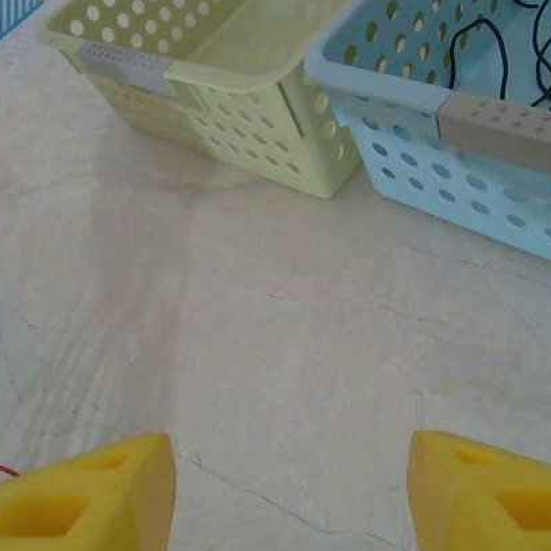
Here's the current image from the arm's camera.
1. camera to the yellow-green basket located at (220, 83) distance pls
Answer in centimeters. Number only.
21.3
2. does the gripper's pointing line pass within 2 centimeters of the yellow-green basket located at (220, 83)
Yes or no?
No
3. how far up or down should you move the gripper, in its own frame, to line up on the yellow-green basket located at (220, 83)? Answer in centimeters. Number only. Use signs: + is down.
-4.2
